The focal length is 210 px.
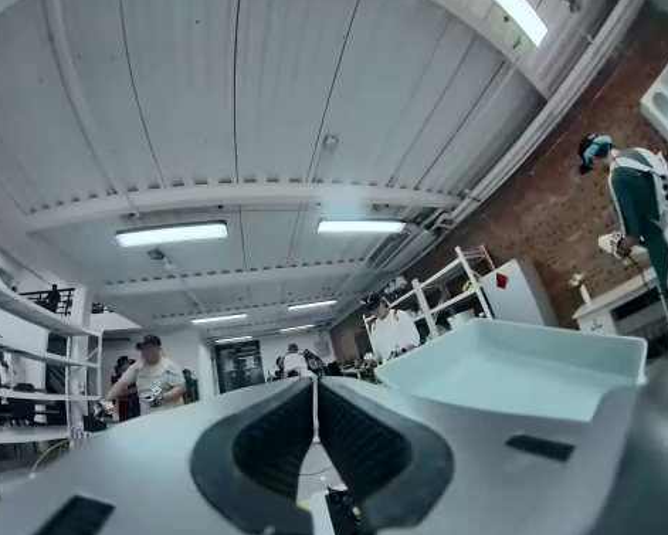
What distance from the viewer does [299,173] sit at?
220.0 centimetres

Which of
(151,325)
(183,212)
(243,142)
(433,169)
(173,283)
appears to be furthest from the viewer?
(151,325)

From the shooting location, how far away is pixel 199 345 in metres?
4.631

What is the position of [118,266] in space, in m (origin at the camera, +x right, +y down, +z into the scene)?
(-3.446, -0.032, 2.476)

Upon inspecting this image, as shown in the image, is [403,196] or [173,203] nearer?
[173,203]

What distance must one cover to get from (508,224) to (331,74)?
2.911 m

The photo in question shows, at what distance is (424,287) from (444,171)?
1817 mm

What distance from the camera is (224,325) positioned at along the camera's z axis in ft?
15.623

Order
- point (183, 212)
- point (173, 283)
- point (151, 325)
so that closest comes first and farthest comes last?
1. point (183, 212)
2. point (173, 283)
3. point (151, 325)

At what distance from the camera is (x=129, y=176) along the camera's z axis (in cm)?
146.6

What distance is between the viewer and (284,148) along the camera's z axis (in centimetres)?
186.0

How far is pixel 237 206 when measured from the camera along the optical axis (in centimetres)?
234.7

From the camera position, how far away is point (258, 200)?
2.096 meters

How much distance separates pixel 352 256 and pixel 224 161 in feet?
9.951

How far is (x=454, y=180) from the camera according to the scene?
2.914 meters

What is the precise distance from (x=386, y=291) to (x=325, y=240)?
174.0 centimetres

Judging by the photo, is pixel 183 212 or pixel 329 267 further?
pixel 329 267

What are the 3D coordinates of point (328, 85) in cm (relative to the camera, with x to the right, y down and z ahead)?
(-1.6, -147.5, 143.6)

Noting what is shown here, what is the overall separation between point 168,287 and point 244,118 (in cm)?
324.0

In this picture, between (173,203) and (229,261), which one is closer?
(173,203)

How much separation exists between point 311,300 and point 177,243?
341.6 centimetres

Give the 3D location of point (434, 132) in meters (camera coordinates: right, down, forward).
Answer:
(1.149, -1.499, 2.083)

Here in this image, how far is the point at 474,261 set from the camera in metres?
2.939
